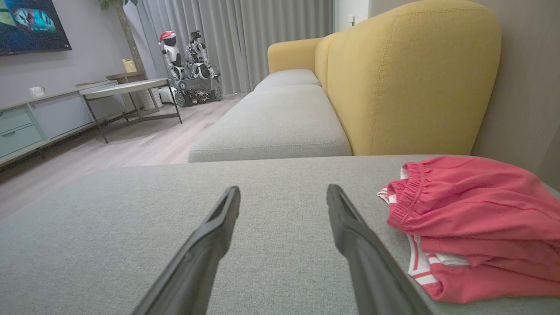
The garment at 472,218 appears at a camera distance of 0.7 ft.
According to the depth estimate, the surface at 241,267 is 0.8 ft from the camera.
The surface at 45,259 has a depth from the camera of 1.0 ft.
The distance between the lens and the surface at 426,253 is 0.8 ft.
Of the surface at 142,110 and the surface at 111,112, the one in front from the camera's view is the surface at 111,112.
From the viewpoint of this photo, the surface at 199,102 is 10.5 ft away.
